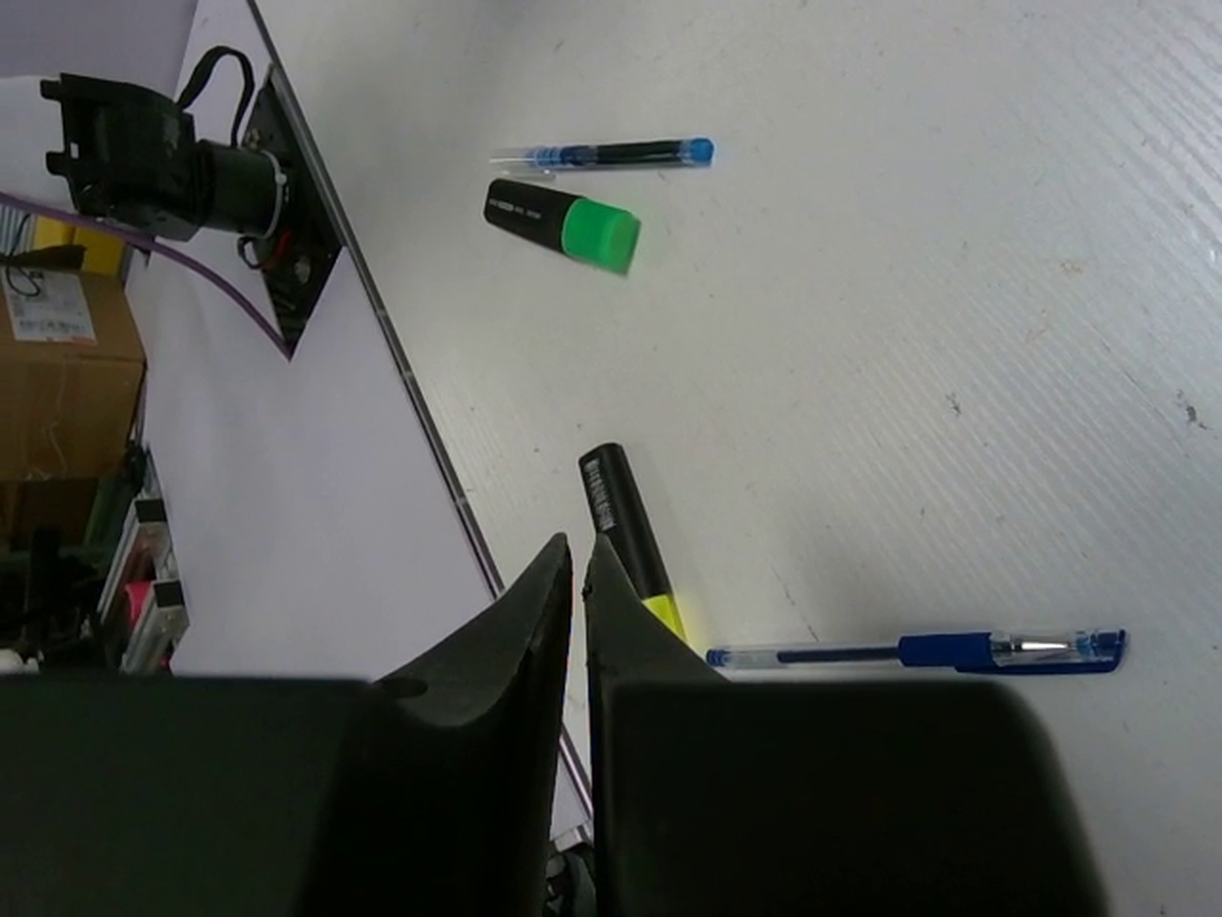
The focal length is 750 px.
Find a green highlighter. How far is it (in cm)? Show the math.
Pixel: (579, 228)
Edges: (552, 249), (570, 195)
Size in pixels = √((570 - 552)² + (249 - 195)²) = 57 px
Physical size ≈ 2.6 cm
Depth = focal length · physical size / size in pixels = 750 · 2.6 / 57 = 34.2 cm
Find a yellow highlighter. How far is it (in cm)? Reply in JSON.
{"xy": [617, 511], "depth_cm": 33.5}
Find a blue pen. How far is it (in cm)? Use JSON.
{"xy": [1072, 650], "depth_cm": 21.8}
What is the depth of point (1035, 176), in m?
0.224
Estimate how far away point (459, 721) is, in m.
0.042
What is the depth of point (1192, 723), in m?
0.202
